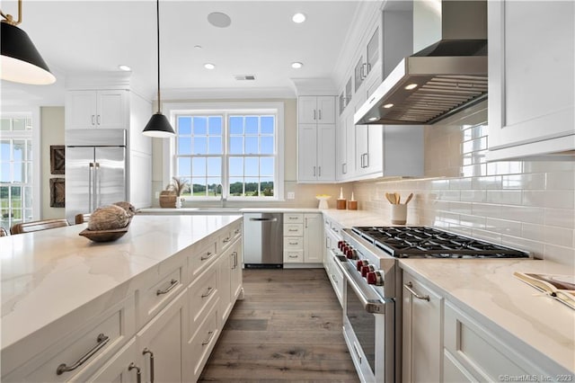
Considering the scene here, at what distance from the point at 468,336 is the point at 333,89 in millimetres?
3948

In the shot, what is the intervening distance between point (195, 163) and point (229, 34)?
7.83 feet

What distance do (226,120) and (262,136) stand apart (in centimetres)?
67

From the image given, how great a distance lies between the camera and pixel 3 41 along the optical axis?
1.16m

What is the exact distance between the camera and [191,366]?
4.82 feet

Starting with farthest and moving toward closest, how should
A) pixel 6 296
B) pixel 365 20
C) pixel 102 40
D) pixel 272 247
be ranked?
pixel 272 247 > pixel 102 40 > pixel 365 20 > pixel 6 296

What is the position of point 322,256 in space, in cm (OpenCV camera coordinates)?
(51, 93, 394)

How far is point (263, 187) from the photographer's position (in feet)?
15.6

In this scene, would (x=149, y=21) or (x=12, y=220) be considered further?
(x=12, y=220)

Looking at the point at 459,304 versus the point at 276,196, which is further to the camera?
the point at 276,196

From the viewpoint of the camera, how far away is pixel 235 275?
2652 mm

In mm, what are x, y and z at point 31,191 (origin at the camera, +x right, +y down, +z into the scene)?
(-4535, -8, 4902)

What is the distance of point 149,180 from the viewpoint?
15.2ft

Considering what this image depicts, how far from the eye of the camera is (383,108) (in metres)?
1.77

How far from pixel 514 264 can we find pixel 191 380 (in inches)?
64.1

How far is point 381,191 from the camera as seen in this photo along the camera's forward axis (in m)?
3.28

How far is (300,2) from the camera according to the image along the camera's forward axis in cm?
246

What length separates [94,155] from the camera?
403 centimetres

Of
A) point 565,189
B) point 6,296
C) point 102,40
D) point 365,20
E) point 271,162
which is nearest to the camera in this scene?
point 6,296

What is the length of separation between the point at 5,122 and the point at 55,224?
4436 millimetres

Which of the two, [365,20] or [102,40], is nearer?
[365,20]

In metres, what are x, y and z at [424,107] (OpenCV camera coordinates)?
(0.90, -0.55, 1.81)

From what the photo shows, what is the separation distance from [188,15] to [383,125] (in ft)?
6.86
